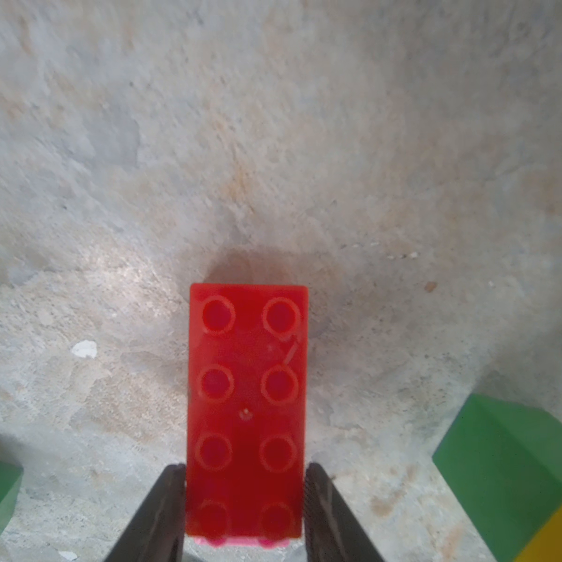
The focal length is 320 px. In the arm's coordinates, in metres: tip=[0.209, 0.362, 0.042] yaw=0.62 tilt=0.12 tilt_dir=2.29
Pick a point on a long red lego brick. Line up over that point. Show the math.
Long red lego brick: pixel (246, 389)
Where the gripper would land: (244, 476)
Offset right in the image ~ 0.000 m
Offset up in the image ~ 0.029 m
Image right, in the arm's axes = (cos(yaw), sin(yaw)) = (cos(0.62), sin(0.62)) = (0.814, 0.581)
Image up, in the arm's axes = (-sin(yaw), cos(yaw)) = (-0.581, 0.814)
Move = offset right * image right + offset up * image up = 0.000 * (0.814, 0.581) + 0.029 * (-0.581, 0.814) = (-0.017, 0.024) m
Goal = tip + move = (0.209, 0.362) + (-0.017, 0.024) = (0.192, 0.386) m
Distance to move = sqrt((-0.017)**2 + 0.024**2) = 0.029 m
Already lined up (within 0.02 m)? 0.029 >= 0.02, so no
